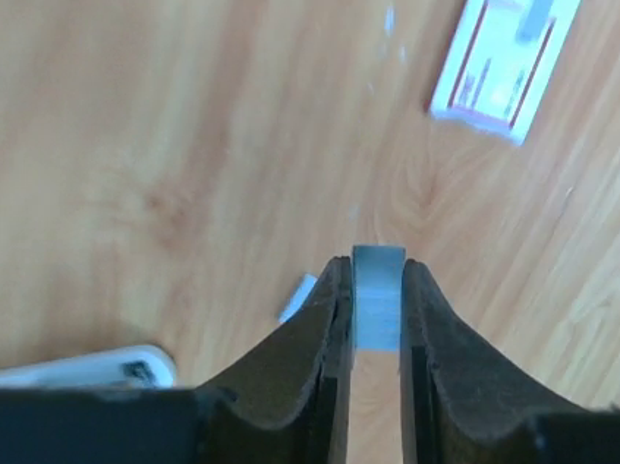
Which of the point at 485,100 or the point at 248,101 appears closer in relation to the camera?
the point at 485,100

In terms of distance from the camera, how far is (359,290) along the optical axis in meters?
0.14

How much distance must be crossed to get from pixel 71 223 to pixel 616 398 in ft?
0.85

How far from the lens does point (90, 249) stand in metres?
0.29

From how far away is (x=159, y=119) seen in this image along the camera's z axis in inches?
10.42

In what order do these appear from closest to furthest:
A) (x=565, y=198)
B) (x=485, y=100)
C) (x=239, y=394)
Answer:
(x=239, y=394)
(x=485, y=100)
(x=565, y=198)

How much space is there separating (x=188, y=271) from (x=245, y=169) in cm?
5.6

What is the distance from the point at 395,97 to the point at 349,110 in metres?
0.02

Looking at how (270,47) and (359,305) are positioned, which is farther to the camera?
(270,47)

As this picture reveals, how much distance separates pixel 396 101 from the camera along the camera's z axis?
0.25 meters

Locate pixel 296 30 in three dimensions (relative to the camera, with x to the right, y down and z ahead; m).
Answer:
(-0.005, -0.078, 0.242)

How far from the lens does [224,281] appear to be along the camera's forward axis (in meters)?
0.29

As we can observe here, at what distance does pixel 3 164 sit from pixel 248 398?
0.25 meters

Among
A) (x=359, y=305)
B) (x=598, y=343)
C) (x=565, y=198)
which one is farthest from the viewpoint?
(x=598, y=343)

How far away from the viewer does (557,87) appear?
0.23 m

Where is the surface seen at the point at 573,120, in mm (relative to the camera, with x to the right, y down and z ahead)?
(104, -44, 238)

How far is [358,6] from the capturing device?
9.25 inches

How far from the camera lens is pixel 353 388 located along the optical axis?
30.1cm

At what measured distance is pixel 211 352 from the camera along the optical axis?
30.5 cm

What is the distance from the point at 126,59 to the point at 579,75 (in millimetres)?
178

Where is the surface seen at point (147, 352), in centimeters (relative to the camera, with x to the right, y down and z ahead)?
(-7.3, 5.4, 30.1)

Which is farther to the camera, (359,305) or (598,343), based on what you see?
(598,343)

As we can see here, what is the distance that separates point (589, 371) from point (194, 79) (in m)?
0.21
